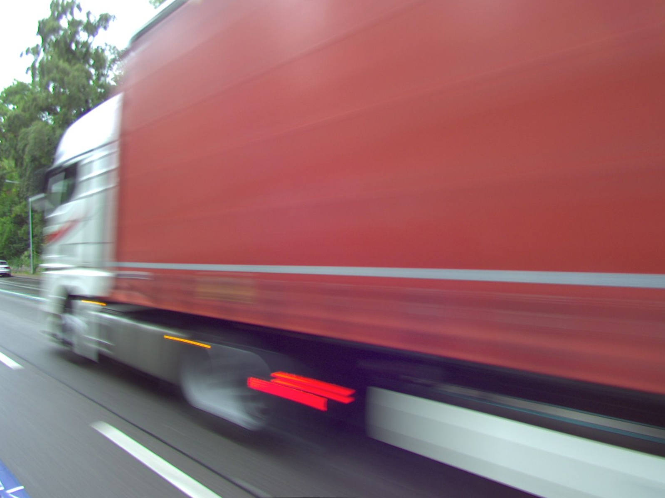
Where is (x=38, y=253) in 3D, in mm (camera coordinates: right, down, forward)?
(-29765, 450, 40418)

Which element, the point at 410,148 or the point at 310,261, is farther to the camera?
the point at 310,261

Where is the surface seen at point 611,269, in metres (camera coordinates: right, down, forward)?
(1.08, 0.08, 1.67)

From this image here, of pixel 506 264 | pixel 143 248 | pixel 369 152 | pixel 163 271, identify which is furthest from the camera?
pixel 163 271

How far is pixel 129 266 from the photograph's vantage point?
456 cm

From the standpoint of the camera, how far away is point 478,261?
199 centimetres

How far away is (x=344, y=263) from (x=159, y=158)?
267cm

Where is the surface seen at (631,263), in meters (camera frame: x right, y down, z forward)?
(1.13, 0.05, 1.64)

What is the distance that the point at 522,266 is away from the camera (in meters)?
1.88

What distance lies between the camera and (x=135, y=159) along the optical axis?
459cm

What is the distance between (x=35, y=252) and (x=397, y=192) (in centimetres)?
4804

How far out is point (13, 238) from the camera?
41709 mm

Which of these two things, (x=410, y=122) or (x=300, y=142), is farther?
(x=300, y=142)

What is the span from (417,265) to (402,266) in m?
0.08

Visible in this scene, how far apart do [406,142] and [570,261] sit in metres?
1.03

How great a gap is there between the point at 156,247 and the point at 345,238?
3.02 metres

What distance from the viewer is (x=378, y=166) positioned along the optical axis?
98.3 inches

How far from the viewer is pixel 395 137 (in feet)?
7.84

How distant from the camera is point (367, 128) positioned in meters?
2.52

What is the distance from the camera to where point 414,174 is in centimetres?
233

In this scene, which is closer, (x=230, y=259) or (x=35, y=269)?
(x=230, y=259)

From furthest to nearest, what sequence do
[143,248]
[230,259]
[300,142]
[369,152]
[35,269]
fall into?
[35,269]
[143,248]
[230,259]
[300,142]
[369,152]

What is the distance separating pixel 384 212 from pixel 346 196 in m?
0.29
